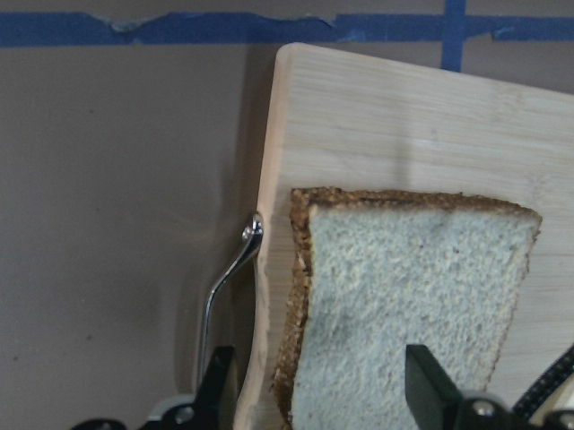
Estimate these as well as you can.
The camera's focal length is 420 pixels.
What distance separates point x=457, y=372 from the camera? 183 mm.
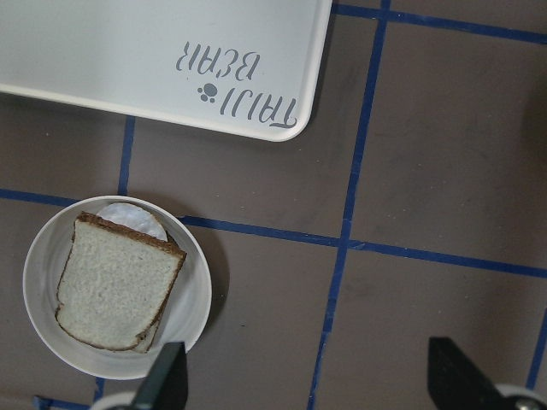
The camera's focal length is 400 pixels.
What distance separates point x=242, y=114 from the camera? 415 mm.
